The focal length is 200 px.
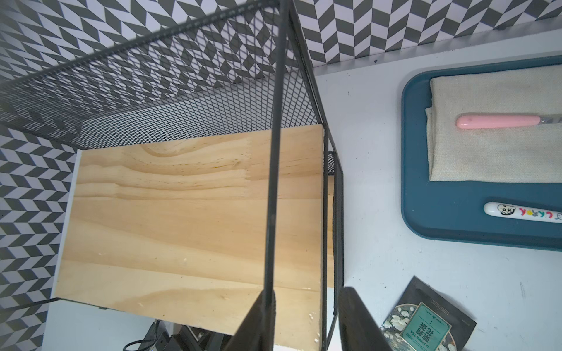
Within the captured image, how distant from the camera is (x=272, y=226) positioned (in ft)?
0.285

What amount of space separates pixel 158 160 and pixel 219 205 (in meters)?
0.092

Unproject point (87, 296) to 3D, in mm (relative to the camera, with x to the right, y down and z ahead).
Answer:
(-206, 112, 203)

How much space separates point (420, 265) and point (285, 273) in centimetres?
22.5

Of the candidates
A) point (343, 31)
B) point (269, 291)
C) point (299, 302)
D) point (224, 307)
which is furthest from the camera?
point (343, 31)

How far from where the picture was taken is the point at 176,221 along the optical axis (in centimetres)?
19.1

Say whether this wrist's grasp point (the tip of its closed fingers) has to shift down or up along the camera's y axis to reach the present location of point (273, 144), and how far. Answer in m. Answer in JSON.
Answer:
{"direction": "up", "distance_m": 0.066}

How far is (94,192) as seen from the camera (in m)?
0.228

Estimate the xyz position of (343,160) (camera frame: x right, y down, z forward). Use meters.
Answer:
(0.092, -0.030, 0.324)

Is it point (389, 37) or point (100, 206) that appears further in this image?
point (389, 37)

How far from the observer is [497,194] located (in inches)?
10.15

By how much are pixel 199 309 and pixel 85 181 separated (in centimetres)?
20.9

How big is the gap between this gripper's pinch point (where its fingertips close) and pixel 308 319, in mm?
57

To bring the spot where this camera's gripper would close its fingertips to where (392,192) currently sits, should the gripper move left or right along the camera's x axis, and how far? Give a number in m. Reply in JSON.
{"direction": "right", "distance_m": 0.152}

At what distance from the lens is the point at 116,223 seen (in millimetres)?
211

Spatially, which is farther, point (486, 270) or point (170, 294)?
point (486, 270)

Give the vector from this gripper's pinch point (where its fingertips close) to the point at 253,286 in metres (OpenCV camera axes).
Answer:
(-0.031, 0.027, 0.059)

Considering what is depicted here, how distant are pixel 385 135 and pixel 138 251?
0.353m

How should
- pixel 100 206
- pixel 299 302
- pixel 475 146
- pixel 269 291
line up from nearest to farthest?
pixel 269 291
pixel 299 302
pixel 100 206
pixel 475 146

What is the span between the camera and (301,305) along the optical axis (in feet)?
0.452

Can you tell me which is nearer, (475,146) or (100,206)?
(100,206)

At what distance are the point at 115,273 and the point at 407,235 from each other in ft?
1.162

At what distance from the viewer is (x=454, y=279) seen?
257mm

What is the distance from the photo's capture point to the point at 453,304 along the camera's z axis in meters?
0.253

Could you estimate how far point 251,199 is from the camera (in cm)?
16.9

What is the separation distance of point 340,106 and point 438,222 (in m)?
0.220

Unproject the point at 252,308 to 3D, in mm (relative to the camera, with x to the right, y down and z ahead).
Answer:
(-13, 46, 76)
